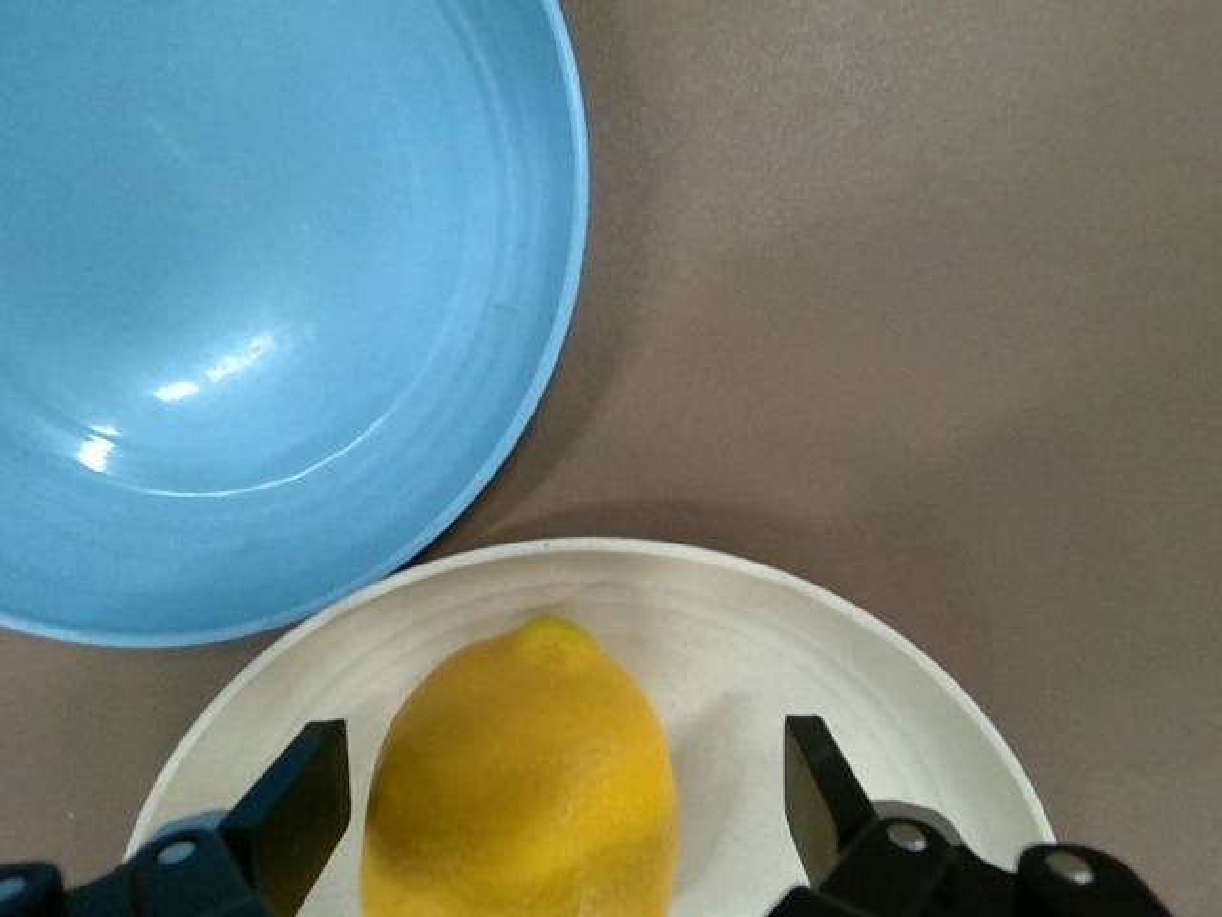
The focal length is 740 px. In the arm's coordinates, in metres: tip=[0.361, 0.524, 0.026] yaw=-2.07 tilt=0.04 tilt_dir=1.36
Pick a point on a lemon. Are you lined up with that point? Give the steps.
Lemon: at (526, 784)
Spot straight below the gripper: (567, 730)
Gap right in the image ≈ -0.005 m
Gap up in the image ≈ 0.005 m (measured parallel to the ground, though from here the point appears below the landing spot)
Image right, in the arm's axes = (cos(yaw), sin(yaw)) = (cos(-2.07), sin(-2.07)) = (-0.479, -0.878)
Image up, in the arm's axes = (-sin(yaw), cos(yaw)) = (0.878, -0.479)
Move = gap right * image right + gap up * image up = -0.005 * (-0.479, -0.878) + 0.005 * (0.878, -0.479) = (0.007, 0.002) m
Target = tip + move = (0.361, 0.524) + (0.007, 0.002) = (0.368, 0.526) m
Distance to move = sqrt(0.007^2 + 0.002^2) = 0.007 m
Lined up (within 0.02 m)? 0.007 < 0.02, so yes
